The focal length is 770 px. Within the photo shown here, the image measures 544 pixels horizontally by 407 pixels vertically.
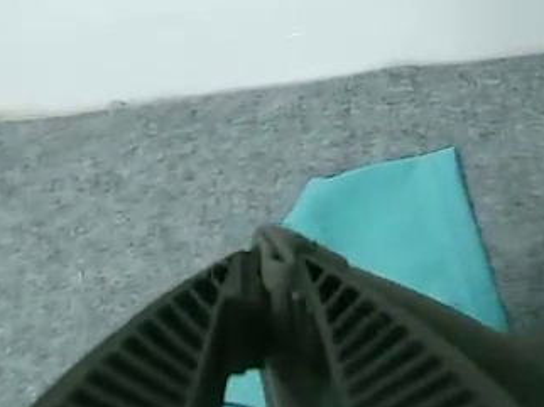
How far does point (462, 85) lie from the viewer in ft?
1.272

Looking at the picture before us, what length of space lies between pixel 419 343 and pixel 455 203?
278 mm

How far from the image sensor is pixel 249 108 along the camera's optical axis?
40.6 cm

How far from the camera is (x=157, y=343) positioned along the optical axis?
0.359 feet

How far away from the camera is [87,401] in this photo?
97 mm

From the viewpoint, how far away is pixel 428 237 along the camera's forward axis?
1.208 ft

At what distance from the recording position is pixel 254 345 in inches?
5.01

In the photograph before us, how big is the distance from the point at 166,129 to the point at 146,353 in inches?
12.23

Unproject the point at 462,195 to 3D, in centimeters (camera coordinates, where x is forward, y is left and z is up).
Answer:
(37.3, -9.3, 0.4)

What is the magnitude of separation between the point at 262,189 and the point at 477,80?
124mm

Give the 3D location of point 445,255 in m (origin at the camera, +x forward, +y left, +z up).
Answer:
(0.364, -0.082, -0.025)

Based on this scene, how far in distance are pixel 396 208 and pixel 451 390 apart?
28.4 centimetres

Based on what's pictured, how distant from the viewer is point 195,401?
0.329ft

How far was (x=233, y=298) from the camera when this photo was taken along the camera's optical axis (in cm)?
12.1

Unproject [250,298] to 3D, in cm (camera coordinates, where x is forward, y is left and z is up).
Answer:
(12.4, 0.3, -1.5)

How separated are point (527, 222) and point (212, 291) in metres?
0.275

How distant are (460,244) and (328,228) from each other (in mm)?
63

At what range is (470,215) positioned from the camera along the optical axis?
369 millimetres
